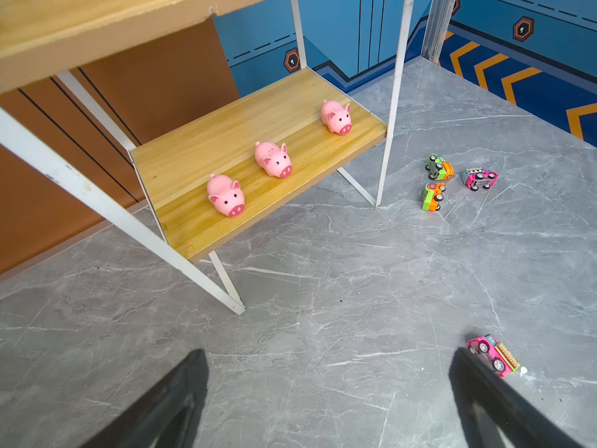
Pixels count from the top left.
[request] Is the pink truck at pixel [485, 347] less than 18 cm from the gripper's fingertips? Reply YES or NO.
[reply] NO
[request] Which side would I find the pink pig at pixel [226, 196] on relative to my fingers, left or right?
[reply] left
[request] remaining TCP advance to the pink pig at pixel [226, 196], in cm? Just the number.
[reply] 17.7
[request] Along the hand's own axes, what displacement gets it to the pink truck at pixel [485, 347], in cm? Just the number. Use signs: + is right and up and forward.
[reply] (19.7, -18.7, 15.0)
